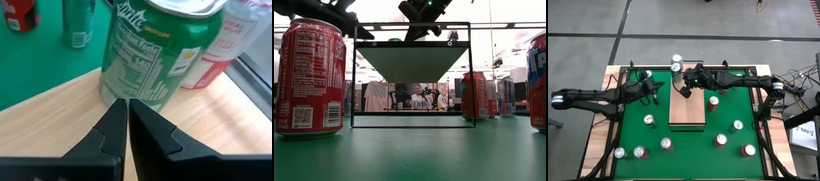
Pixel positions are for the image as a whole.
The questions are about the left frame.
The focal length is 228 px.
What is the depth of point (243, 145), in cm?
21.6
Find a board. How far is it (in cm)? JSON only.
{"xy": [27, 136], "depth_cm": 19.3}
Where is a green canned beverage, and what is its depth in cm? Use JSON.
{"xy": [156, 38], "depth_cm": 11.5}
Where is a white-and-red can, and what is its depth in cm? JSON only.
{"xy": [241, 24], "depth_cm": 14.8}
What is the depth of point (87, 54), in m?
0.41
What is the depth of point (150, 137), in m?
0.07
